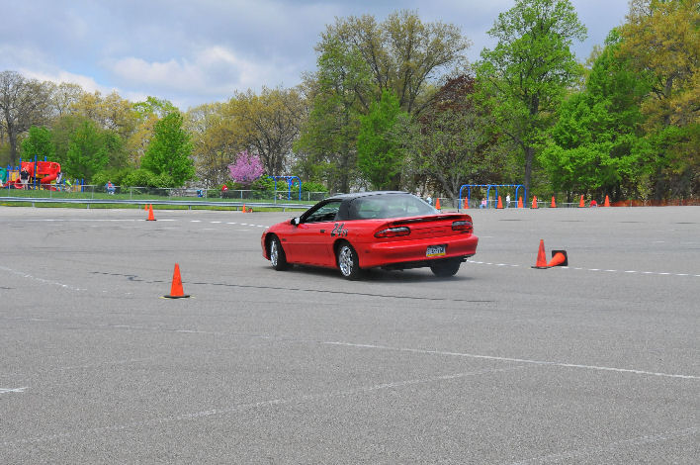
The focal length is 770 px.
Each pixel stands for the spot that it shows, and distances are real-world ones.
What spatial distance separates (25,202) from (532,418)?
47292 millimetres

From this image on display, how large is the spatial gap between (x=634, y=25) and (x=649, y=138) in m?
10.0

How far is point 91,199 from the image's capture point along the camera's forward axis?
4538 cm

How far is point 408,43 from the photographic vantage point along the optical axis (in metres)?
75.8

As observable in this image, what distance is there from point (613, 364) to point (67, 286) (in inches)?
326

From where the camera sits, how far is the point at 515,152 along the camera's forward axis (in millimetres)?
76625

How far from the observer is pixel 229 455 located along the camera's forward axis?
160 inches

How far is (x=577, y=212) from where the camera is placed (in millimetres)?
44438

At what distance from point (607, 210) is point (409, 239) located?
1509 inches

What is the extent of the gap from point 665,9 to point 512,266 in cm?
6291

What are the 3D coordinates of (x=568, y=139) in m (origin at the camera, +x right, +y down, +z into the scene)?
(19.59, -8.36, 68.75)

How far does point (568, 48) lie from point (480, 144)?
37.7 feet

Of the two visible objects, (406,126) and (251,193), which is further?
(406,126)

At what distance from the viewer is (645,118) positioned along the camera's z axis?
69500 mm

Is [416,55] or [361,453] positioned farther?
[416,55]

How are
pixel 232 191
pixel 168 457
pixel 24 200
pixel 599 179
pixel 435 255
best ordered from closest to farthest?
pixel 168 457 → pixel 435 255 → pixel 24 200 → pixel 232 191 → pixel 599 179

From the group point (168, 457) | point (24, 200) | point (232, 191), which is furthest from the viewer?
point (232, 191)

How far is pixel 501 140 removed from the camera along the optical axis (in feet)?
243

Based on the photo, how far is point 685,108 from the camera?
63375mm

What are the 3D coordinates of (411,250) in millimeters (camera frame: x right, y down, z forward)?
(970, 287, 12062)

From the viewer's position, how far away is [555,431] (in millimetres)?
4449

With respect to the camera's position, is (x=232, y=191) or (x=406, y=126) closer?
(x=232, y=191)

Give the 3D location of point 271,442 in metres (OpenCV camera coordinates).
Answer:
(-0.44, 1.17, 4.27)
